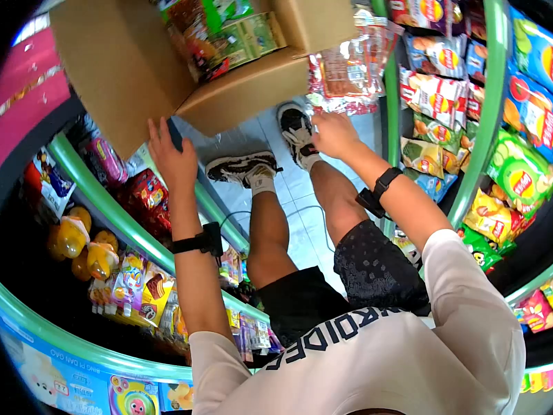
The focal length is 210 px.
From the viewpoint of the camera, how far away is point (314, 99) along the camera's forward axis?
0.623 metres

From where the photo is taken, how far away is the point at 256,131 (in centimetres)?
76.3

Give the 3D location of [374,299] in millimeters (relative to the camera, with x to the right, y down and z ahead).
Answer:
(201, 194, 382)

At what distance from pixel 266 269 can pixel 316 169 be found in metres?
0.346

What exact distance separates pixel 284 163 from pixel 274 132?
0.528 ft

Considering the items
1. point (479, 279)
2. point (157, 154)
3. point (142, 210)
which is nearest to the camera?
point (479, 279)

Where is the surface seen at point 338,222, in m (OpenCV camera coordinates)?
(0.134, 0.032, 0.445)

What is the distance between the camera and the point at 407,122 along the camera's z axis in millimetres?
617

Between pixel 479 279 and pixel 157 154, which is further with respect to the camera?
pixel 157 154

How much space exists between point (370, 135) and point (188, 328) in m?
1.054

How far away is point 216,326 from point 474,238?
0.776m

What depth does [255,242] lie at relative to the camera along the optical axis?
0.590m

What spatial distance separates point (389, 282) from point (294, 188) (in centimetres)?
71.8

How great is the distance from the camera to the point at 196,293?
311 mm

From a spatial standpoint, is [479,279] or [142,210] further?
[142,210]

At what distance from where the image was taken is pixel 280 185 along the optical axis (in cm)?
96.3

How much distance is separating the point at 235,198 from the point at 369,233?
68.3cm

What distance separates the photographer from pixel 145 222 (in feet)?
1.963

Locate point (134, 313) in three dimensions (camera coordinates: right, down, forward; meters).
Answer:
(-0.358, 0.258, 0.389)

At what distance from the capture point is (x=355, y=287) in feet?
1.360

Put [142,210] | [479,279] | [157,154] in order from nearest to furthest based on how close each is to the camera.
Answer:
[479,279] → [157,154] → [142,210]

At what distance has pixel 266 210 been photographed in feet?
2.114
